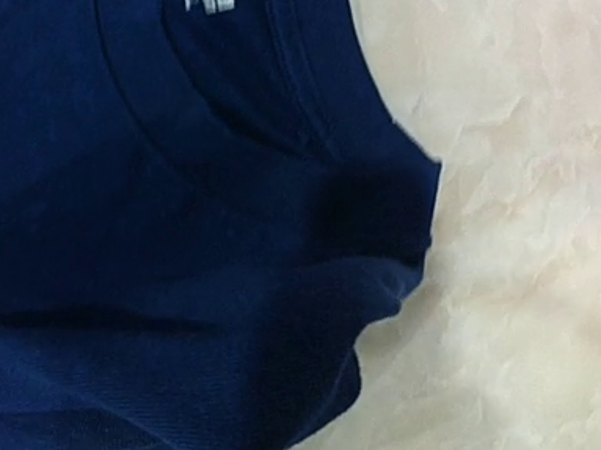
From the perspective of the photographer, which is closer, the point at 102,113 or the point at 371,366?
the point at 102,113

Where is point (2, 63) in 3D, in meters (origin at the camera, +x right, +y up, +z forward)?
(-0.100, 0.054, 0.155)

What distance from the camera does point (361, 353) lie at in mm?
181

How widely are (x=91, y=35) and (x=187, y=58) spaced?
0.109ft

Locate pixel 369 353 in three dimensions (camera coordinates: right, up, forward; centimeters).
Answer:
(2.4, -4.4, 18.2)

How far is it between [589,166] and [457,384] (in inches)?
3.65

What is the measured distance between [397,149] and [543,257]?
0.070m

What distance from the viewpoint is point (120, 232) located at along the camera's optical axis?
0.166 meters

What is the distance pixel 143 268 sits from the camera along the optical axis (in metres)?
0.166

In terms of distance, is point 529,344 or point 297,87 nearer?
point 297,87

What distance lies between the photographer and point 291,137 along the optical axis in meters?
0.166

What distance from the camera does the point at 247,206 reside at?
0.552 ft

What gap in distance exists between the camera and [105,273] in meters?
0.165

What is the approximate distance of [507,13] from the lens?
17.0cm

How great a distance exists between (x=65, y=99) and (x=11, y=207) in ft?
0.138

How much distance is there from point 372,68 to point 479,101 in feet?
0.128

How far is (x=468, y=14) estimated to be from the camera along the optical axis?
0.554 feet

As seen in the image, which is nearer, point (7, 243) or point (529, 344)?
point (7, 243)

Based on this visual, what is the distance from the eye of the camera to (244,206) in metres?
0.168

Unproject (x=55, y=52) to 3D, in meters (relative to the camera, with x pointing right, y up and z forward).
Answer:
(-0.080, 0.056, 0.156)

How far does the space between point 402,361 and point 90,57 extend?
5.82 inches
